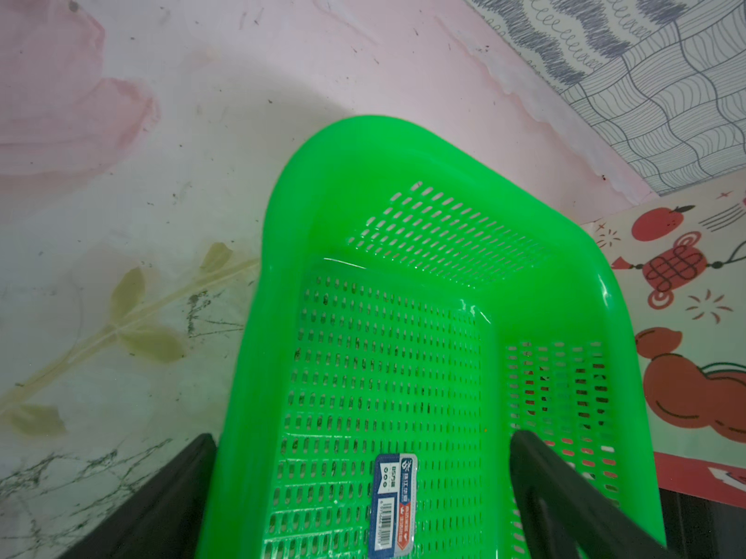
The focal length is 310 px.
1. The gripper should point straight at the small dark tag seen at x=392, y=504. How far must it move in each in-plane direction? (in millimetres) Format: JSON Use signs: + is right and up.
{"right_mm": 17, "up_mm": -119}
